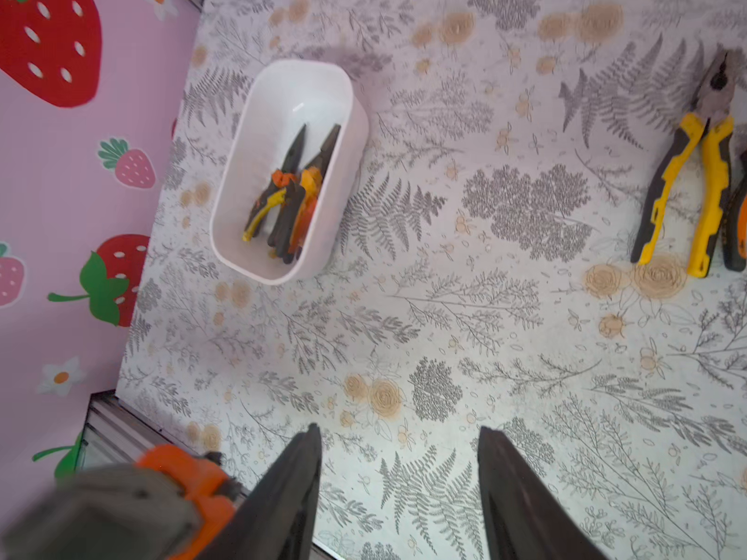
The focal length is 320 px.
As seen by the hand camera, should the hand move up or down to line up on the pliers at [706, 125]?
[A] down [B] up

[B]

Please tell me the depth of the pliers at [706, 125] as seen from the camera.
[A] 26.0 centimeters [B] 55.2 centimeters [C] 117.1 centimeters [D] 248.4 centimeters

[A]

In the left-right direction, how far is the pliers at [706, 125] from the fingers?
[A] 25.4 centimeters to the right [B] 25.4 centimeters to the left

[A]

